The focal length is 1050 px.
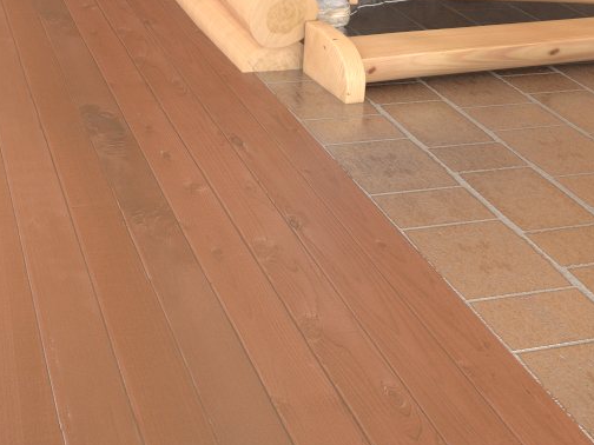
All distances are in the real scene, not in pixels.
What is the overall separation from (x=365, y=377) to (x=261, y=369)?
0.98 feet

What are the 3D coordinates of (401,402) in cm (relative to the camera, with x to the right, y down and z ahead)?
(29, 49, 291)

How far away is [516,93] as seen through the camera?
5275 mm

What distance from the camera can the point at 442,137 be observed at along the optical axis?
469 cm

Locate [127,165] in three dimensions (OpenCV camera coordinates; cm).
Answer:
(-69, -23, 423)

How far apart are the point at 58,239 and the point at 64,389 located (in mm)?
881

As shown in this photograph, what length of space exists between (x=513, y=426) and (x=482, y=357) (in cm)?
33

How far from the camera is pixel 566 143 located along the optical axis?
4.71 metres

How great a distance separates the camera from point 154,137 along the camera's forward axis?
4.51m

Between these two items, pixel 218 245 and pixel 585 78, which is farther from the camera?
pixel 585 78

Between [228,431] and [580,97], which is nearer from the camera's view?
[228,431]

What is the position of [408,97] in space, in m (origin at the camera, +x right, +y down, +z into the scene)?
(0.55, -0.62, 5.14)

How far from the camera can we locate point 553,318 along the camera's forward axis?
3.35 meters

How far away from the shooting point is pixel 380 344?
124 inches

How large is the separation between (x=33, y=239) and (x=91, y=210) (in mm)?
295

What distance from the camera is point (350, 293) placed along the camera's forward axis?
3.42 meters

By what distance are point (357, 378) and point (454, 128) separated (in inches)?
81.5

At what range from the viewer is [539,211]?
13.3ft

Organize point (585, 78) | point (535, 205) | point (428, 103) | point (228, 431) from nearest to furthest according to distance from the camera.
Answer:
point (228, 431), point (535, 205), point (428, 103), point (585, 78)

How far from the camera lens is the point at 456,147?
459cm

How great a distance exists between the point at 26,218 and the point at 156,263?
1.89ft

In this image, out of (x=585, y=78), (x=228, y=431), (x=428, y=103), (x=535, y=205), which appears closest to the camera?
(x=228, y=431)

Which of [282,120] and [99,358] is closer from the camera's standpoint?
[99,358]
